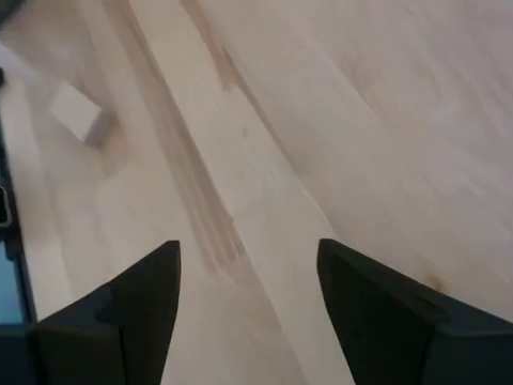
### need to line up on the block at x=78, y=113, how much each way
To center the block at x=78, y=113 on the tool axis, the gripper moves 0.115 m to the left and 0.021 m up.

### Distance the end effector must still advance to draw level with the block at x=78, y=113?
The forward offset of the block at x=78, y=113 from the gripper's fingertips along the gripper's pointing direction is 0.176 m.

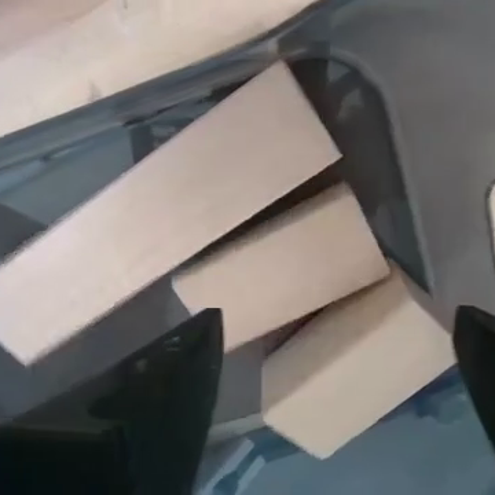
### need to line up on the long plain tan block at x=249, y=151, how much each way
To center the long plain tan block at x=249, y=151 on the tool axis, the gripper moves 0.023 m to the left and 0.039 m up.

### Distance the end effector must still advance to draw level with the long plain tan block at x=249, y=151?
The forward offset of the long plain tan block at x=249, y=151 from the gripper's fingertips along the gripper's pointing direction is 0.031 m.

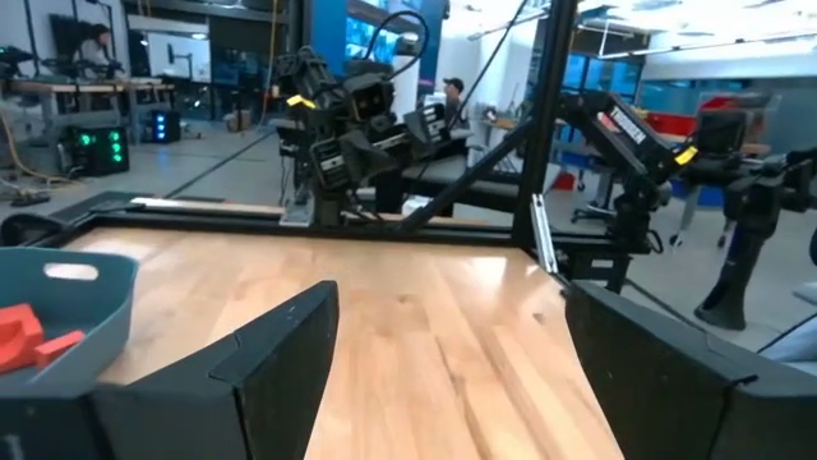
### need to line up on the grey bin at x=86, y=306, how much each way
To center the grey bin on the tool axis, the gripper moves 0.319 m to the left and 0.141 m down.

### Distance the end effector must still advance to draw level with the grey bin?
The forward offset of the grey bin from the gripper's fingertips along the gripper's pointing direction is 0.243 m.

